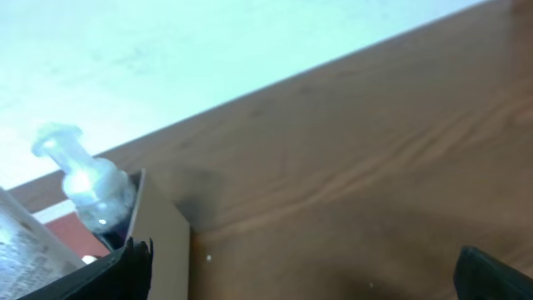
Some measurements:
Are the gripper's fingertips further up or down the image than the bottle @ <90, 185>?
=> down
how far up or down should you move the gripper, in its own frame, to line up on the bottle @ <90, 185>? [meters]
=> 0.050 meters down
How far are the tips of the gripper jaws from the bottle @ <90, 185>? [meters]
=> about 0.220 meters
